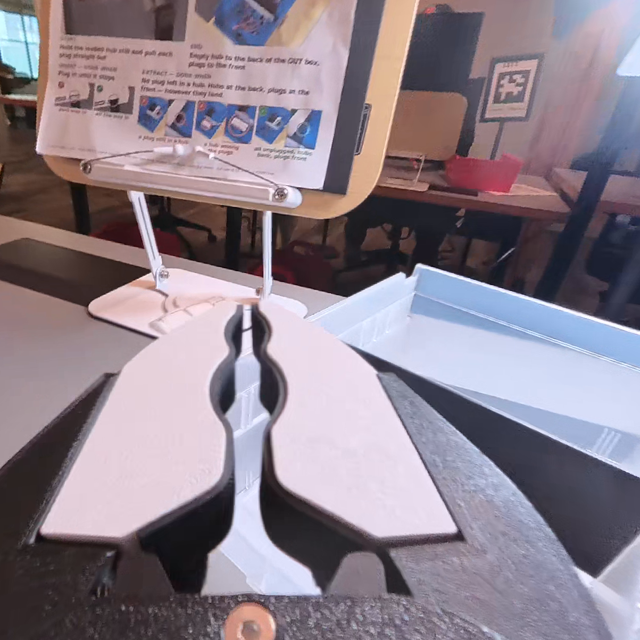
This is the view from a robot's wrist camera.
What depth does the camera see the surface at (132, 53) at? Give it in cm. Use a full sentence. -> The surface at (132, 53) appears at a camera distance of 37.2 cm.
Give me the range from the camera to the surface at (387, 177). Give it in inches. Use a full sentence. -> The estimated depth of the surface at (387, 177) from the camera is 65.7 in.
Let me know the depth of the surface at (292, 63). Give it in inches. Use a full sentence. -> In camera coordinates, the surface at (292, 63) has a depth of 14.3 in.
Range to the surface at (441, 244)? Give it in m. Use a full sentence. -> The estimated depth of the surface at (441, 244) from the camera is 2.103 m.
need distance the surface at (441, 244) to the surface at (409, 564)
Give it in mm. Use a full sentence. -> The surface at (441, 244) and the surface at (409, 564) are 2135 mm apart.
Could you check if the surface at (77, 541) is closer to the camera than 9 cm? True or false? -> true
